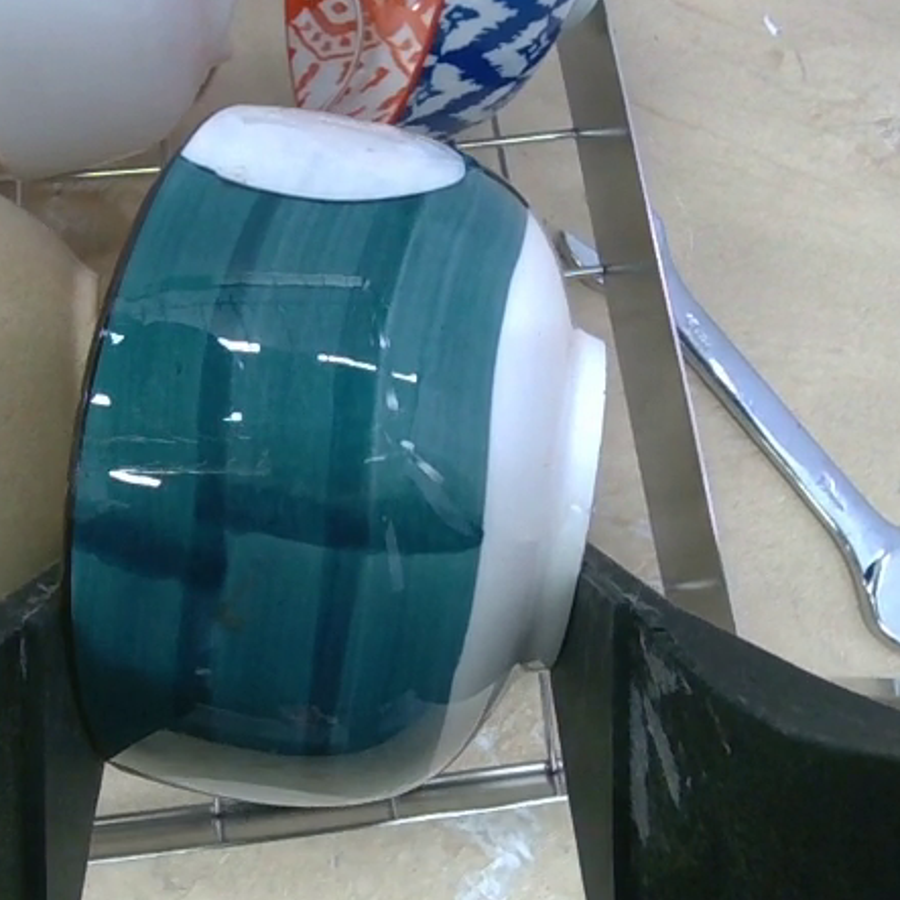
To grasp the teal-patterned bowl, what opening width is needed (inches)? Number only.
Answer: 2.5
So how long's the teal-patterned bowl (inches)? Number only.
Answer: 3.5
